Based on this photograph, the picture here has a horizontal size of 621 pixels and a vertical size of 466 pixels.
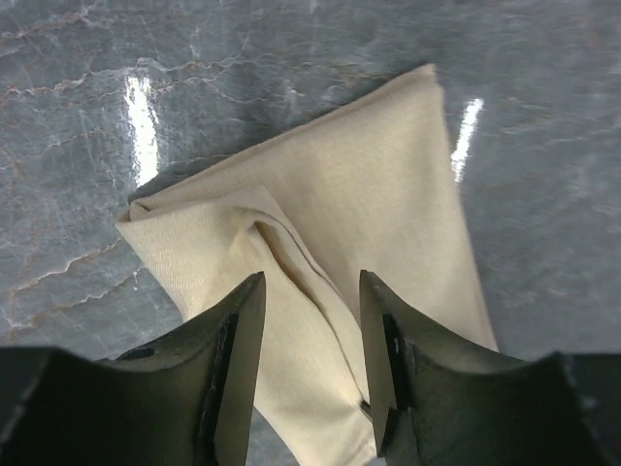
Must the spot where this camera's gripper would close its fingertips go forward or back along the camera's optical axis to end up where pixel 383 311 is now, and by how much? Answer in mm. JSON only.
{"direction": "back", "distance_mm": 44}

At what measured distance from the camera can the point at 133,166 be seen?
0.587 ft

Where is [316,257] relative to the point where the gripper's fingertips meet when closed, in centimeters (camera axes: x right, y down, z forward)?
(0.2, -0.6, 6.2)

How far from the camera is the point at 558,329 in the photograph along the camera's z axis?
29.1cm

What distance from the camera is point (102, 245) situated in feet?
0.633

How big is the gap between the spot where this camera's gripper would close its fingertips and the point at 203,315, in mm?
56

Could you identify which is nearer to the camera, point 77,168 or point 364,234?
point 77,168

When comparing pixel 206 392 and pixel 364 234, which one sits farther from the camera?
pixel 364 234

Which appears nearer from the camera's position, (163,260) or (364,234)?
(163,260)

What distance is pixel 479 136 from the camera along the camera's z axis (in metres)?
0.207

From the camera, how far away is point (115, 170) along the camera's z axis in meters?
0.178

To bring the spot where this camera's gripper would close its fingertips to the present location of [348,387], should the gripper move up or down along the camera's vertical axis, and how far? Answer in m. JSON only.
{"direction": "down", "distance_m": 0.086}

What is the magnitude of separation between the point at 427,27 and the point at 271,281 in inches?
5.75

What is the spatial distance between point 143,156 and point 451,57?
156 mm

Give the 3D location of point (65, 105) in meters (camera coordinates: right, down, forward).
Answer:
(-0.108, -0.056, 0.162)

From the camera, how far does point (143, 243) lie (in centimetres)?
17.0

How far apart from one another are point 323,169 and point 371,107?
38mm

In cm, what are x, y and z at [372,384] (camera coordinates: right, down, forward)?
(1.7, 4.5, 11.5)

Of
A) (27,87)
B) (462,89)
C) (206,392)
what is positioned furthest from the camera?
(462,89)

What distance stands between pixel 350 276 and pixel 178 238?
0.325ft

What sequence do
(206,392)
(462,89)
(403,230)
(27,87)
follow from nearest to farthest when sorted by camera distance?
1. (206,392)
2. (27,87)
3. (462,89)
4. (403,230)

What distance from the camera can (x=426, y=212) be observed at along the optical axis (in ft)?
0.702

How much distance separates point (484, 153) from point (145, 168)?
7.05 inches

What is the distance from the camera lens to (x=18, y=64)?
0.502 feet

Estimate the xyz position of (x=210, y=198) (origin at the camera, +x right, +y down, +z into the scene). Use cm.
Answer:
(-4.8, -1.7, 17.4)

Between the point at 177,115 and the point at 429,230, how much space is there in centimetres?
14.7

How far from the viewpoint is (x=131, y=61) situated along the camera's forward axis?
0.525ft
